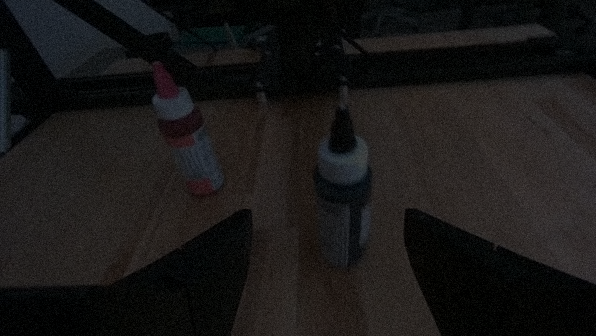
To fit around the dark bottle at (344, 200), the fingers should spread 31 mm.
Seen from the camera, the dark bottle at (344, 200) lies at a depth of 166 mm.
